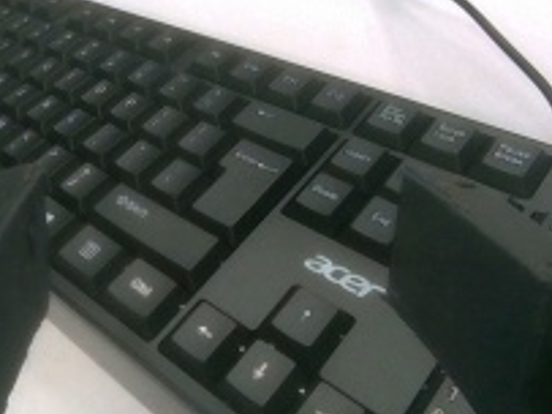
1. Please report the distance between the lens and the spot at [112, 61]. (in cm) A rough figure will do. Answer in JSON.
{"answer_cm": 25}
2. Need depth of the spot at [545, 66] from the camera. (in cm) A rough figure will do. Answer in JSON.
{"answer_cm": 25}
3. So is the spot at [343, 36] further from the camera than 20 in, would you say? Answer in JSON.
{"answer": false}
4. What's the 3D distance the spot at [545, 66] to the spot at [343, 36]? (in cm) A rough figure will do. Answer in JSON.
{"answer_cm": 8}
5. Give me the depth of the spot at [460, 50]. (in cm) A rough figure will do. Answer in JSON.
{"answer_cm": 26}
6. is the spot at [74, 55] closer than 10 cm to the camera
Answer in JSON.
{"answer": false}
